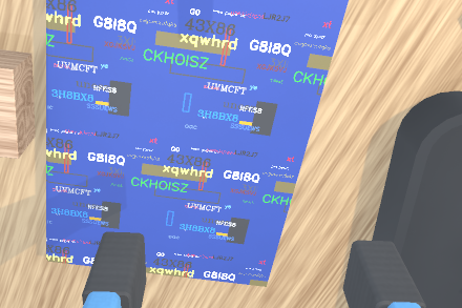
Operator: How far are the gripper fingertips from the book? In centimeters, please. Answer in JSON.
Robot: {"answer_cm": 10.2}
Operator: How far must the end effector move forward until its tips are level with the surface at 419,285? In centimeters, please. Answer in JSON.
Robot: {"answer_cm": 11.1}
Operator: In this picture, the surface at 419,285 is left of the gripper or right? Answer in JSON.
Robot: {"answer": "right"}
